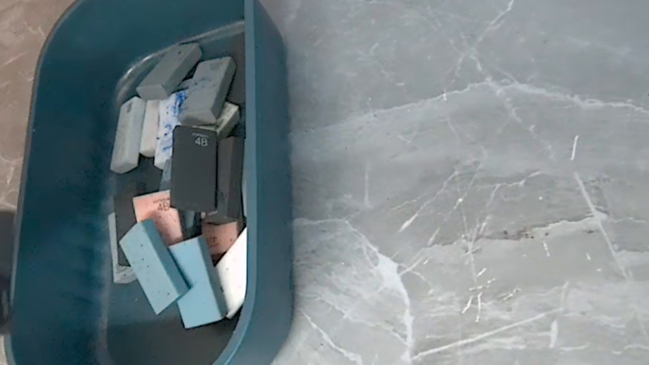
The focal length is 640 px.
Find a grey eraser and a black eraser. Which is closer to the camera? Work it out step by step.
Grey eraser: pixel (179, 59), depth: about 41.9 cm
Black eraser: pixel (192, 173), depth: about 35.8 cm
Compare the depths: 35.8 < 41.9
Closer: black eraser
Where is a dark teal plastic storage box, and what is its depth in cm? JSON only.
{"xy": [91, 350], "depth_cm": 39.5}
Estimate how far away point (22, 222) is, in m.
0.378
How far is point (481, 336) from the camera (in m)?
0.301
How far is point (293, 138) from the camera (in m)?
0.383
